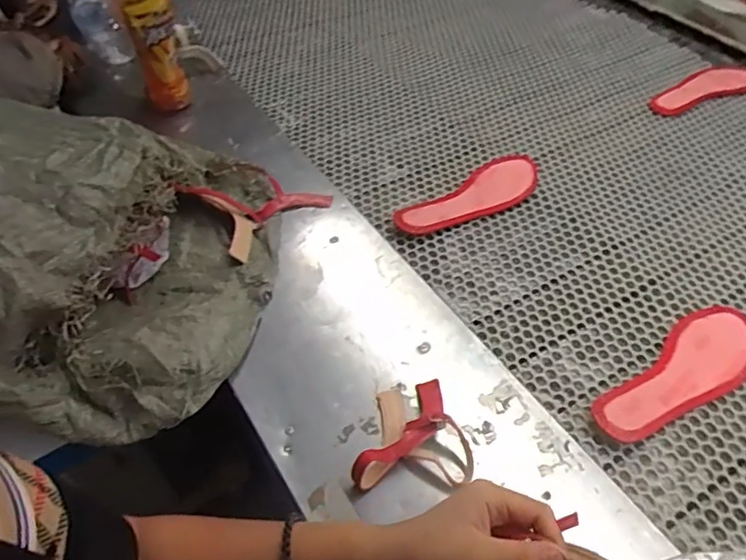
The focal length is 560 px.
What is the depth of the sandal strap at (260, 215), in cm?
68.6
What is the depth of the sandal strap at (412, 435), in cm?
50.4
